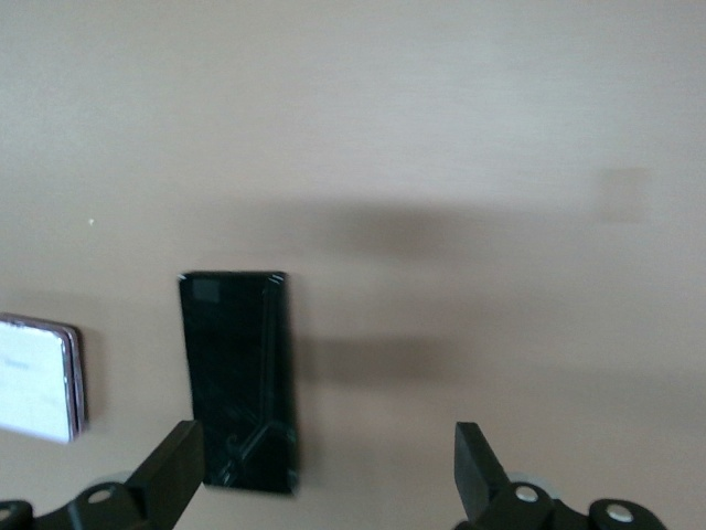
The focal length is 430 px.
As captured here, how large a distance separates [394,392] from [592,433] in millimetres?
123

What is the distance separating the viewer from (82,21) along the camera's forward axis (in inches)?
9.87

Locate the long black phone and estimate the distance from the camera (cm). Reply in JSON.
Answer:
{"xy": [237, 381], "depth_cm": 28.5}

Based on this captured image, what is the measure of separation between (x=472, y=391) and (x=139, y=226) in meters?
0.237

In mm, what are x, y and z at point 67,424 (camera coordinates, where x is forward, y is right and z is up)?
(312, -212, -114)

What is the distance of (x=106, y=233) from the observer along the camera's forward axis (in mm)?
281

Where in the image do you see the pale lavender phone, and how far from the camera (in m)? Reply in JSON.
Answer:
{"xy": [39, 375], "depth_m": 0.307}

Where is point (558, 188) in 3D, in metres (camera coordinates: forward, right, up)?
(0.231, 0.110, 0.044)

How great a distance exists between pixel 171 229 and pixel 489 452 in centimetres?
23.0

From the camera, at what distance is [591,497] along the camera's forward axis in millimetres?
268

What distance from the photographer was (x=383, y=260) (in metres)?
0.255

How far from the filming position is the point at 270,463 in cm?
29.5

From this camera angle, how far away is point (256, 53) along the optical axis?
0.239 meters

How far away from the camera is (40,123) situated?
270 mm

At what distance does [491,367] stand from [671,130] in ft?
0.518

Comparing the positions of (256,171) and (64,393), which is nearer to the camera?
(256,171)

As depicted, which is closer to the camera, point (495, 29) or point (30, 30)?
point (495, 29)

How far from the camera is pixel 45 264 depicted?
0.965 ft

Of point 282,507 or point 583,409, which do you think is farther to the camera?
point 282,507
